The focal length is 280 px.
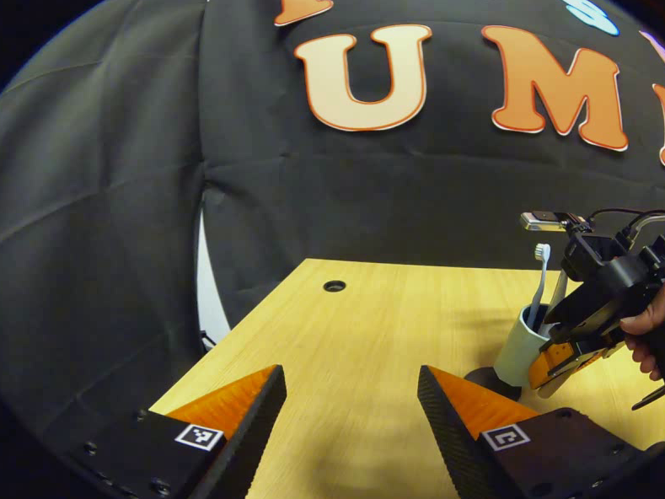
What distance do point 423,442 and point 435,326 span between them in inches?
10.09

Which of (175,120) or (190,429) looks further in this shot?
(175,120)

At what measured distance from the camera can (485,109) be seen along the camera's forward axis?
1.411 ft

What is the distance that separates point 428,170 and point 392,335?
1.327 ft

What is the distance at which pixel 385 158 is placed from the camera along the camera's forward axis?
57.3 cm

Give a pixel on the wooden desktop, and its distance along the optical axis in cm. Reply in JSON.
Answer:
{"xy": [353, 323], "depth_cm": 49.2}

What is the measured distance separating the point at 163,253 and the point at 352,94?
603 millimetres

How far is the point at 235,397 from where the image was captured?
0.345 ft

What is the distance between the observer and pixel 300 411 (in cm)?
30.3

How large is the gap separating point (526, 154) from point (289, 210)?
0.609 meters

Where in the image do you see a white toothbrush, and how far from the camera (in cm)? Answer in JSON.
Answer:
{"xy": [537, 301], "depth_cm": 25.7}

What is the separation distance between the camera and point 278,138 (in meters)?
0.625

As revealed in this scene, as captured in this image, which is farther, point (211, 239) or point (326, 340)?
point (211, 239)

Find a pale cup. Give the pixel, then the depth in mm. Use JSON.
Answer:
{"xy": [517, 348], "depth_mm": 246}

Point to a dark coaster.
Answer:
(484, 382)

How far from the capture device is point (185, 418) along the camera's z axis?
3.14 inches

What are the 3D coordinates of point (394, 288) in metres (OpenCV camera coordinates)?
(0.138, 0.100, 0.590)

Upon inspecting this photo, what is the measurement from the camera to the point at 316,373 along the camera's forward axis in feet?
1.225

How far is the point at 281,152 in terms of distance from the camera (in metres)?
0.640

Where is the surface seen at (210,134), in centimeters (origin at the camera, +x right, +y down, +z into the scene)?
(-32.5, -34.0, 59.6)

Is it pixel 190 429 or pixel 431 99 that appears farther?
pixel 431 99
